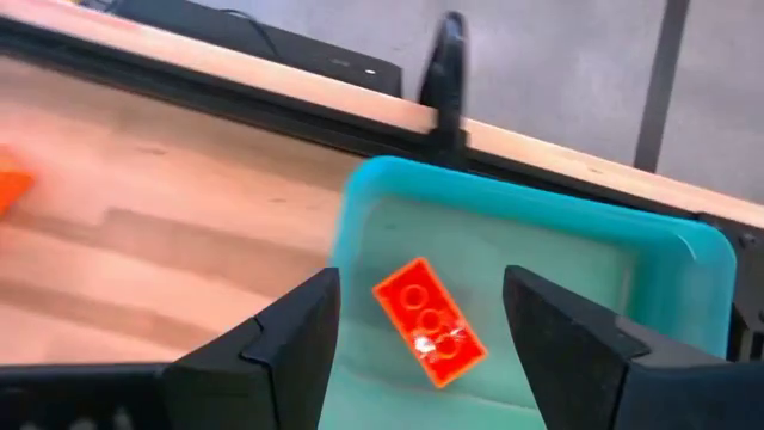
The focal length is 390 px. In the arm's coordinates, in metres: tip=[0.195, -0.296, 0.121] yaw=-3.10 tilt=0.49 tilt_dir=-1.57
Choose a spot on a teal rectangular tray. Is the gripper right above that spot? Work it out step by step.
Teal rectangular tray: at (682, 244)
Spot straight below the gripper: (405, 274)
Gap right in the picture ≈ 0.145 m
Gap up in the picture ≈ 0.016 m
Picture right, in the arm's axes = (cos(yaw), sin(yaw)) = (cos(-3.10), sin(-3.10)) = (-0.999, -0.042)
Picture up, in the arm's axes = (-sin(yaw), cos(yaw)) = (0.042, -0.999)
Move = gap right * picture right + gap up * picture up = 0.145 * (-0.999, -0.042) + 0.016 * (0.042, -0.999) = (-0.144, -0.022) m
Goal = tip + move = (0.195, -0.296) + (-0.144, -0.022) = (0.051, -0.318) m
Length of the move = sqrt((-0.144)^2 + (-0.022)^2) = 0.146 m
Lined up (within 0.02 m)? 0.146 >= 0.02, so no
